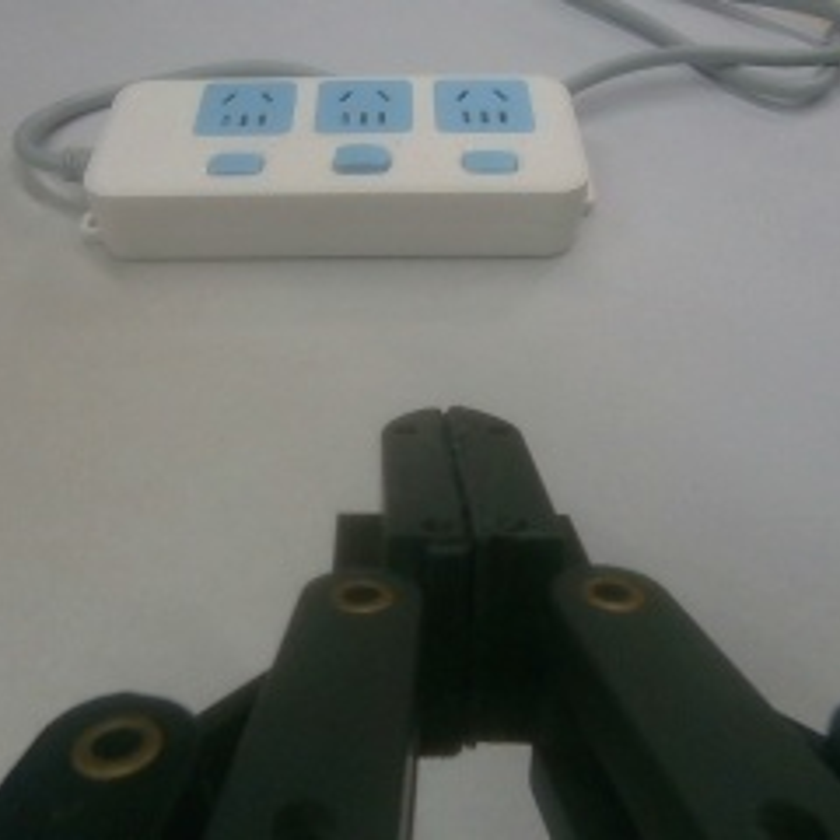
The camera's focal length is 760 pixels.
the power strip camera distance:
25.0cm
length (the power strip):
16.4cm
